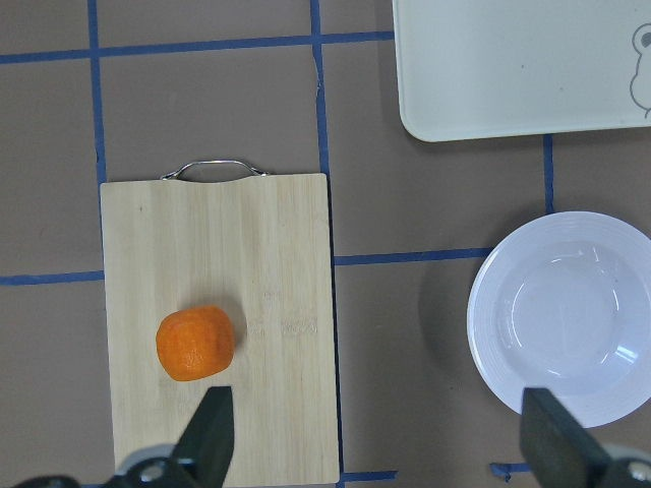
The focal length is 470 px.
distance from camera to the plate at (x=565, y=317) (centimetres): 51.1
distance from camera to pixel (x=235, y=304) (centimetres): 51.2
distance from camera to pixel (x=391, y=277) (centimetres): 51.8
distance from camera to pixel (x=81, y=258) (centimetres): 51.9
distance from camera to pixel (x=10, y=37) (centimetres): 51.3
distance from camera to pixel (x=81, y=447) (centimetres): 52.6
